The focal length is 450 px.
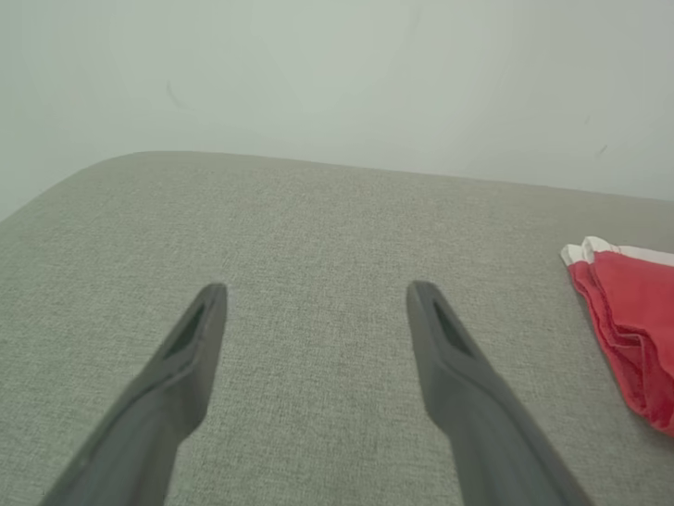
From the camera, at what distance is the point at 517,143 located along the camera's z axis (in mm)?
626

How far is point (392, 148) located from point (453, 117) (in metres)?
0.09

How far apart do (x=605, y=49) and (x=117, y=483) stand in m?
0.67

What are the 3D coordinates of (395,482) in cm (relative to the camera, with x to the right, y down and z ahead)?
(2.6, 10.0, 19.1)

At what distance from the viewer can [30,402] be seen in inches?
7.92

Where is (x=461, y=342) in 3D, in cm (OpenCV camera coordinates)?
(2.5, 1.8, 9.1)

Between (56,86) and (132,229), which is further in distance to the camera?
(56,86)

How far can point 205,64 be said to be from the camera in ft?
2.01

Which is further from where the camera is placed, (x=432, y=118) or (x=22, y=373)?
(x=432, y=118)

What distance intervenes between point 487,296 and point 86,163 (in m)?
0.67

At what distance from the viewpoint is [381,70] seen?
598 millimetres

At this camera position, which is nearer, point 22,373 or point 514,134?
point 22,373

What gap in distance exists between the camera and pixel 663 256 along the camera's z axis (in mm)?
328

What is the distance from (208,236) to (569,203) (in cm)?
32.4

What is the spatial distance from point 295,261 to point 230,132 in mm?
412

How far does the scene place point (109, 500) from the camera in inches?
2.28

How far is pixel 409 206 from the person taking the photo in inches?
15.44

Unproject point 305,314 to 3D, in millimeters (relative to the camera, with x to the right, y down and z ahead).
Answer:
(-19, 37, 264)

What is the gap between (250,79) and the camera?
61.8 centimetres

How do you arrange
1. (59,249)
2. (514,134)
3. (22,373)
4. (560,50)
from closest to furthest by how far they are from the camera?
(22,373)
(59,249)
(560,50)
(514,134)

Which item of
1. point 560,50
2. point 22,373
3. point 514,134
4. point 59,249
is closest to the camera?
point 22,373

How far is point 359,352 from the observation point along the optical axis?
24.3cm

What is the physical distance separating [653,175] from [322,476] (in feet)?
2.13
